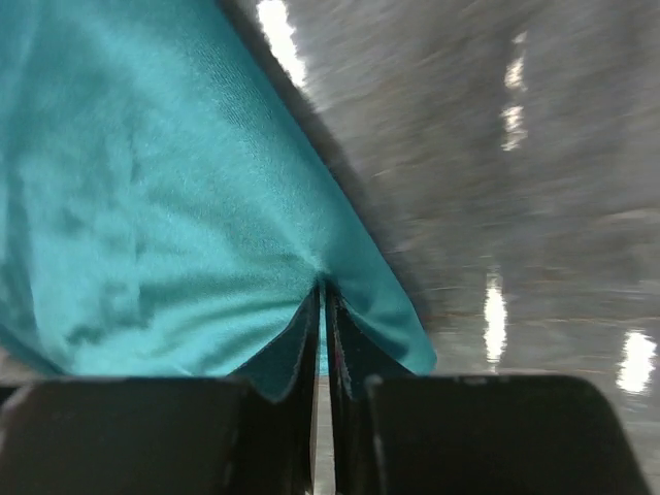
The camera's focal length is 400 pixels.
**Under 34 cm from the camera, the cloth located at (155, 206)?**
yep

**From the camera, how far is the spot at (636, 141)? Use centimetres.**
9.6 cm

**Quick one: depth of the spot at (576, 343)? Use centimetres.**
13.9 cm

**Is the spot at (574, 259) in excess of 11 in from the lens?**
nope

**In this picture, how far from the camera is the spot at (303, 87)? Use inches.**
4.2 in

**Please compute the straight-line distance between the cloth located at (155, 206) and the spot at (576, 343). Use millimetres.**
154 mm

